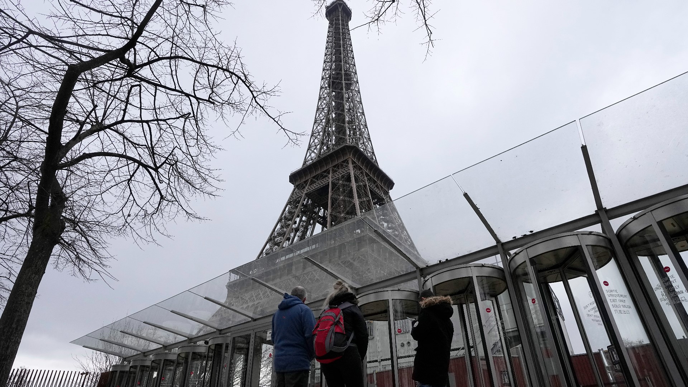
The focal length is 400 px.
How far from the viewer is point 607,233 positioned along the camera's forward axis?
5.18 metres

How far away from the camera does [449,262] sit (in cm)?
676

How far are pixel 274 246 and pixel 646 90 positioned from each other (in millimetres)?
24079

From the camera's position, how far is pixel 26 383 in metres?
14.2

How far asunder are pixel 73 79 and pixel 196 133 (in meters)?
1.56

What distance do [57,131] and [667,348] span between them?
7.02m

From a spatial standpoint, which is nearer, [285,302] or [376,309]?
[285,302]

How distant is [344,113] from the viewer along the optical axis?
35.9 m

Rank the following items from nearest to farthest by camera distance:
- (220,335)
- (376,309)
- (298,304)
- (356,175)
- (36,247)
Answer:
(298,304) < (36,247) < (376,309) < (220,335) < (356,175)

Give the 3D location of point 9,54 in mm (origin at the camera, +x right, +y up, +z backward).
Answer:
(-3328, 1386, -3943)

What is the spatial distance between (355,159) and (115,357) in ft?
71.6

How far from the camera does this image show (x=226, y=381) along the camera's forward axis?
381 inches

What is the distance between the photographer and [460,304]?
6.65 meters

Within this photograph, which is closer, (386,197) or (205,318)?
(205,318)

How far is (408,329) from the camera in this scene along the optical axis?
661 centimetres

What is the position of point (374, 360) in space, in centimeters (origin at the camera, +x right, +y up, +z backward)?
(53, -283, -671)

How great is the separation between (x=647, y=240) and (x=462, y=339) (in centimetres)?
293

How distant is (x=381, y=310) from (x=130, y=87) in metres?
5.23

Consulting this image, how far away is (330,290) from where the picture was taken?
8242 millimetres

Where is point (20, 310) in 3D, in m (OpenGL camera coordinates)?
(-3.36, -1.22, -4.11)

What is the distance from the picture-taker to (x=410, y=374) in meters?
6.21

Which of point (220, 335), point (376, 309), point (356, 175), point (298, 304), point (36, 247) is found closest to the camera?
point (298, 304)

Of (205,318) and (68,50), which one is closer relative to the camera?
(68,50)
